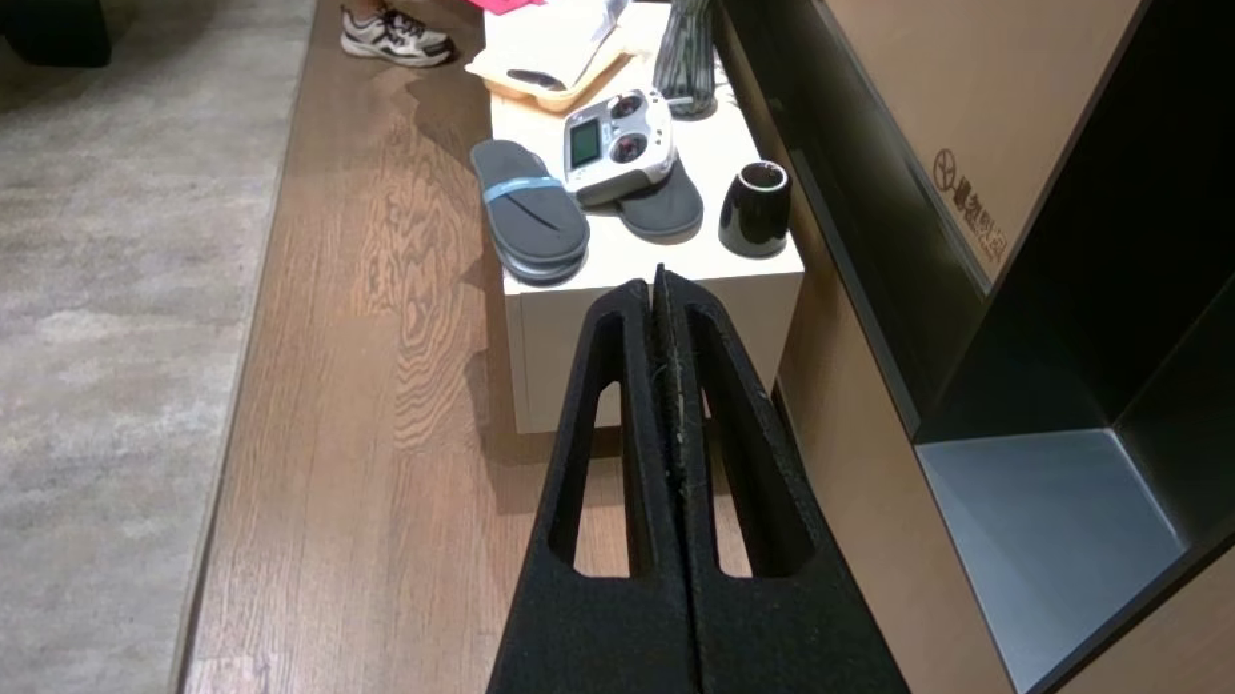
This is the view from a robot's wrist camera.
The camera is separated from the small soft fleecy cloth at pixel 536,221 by 43 in.
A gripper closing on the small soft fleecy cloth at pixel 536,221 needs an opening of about 4 in.
